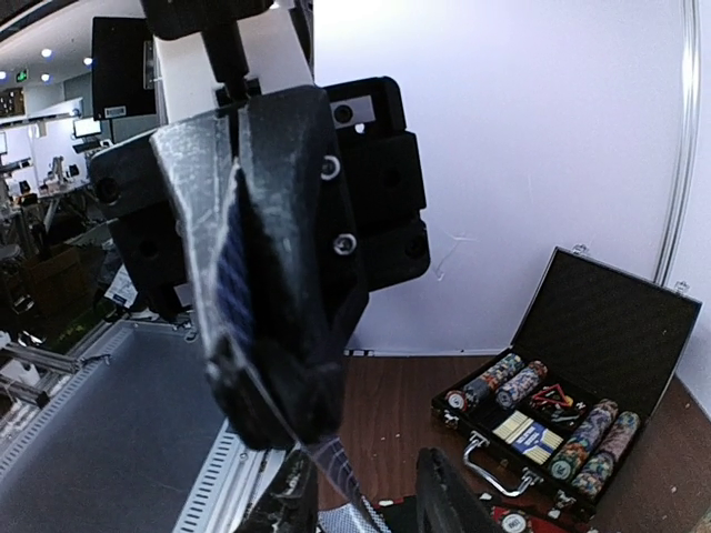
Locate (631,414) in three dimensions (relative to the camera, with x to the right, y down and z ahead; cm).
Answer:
(41.0, 22.9, 43.8)

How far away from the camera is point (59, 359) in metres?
0.61

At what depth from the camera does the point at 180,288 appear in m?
0.12

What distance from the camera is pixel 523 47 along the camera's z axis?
528 mm

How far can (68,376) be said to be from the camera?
581mm

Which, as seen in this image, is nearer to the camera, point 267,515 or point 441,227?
point 267,515

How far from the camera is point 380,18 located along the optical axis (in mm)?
538

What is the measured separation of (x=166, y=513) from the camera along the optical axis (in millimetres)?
363

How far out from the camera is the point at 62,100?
2.80 meters

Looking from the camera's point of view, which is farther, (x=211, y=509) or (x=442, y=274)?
(x=442, y=274)

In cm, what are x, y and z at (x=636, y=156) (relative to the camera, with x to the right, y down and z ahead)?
(52.9, -20.6, 57.3)

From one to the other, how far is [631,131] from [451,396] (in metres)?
0.59

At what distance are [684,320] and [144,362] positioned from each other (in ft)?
3.20

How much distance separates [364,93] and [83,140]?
400.3 cm

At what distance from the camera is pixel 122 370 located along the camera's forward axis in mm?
624

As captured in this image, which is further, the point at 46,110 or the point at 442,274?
the point at 46,110

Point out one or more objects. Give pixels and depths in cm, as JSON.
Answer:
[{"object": "open black case", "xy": [589, 366], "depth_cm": 54.1}, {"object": "blue-backed deck", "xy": [236, 279], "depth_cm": 4.9}]

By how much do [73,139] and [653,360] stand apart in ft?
13.96
